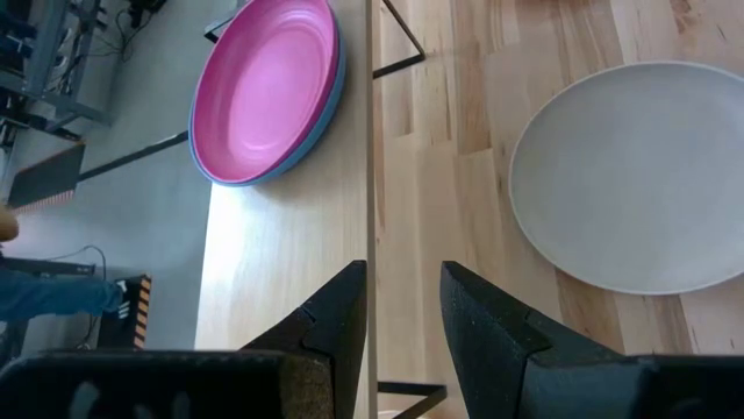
| the blue plate at pixel (303, 149) horizontal offset from tool tip | 7.0 cm left |
| the pale pink plate at pixel (270, 70) from fingertips, gripper axes | 11.5 cm left, 6.1 cm up, 30.3 cm forward |
| the blue plate at pixel (303, 149) camera depth | 31.6 cm |
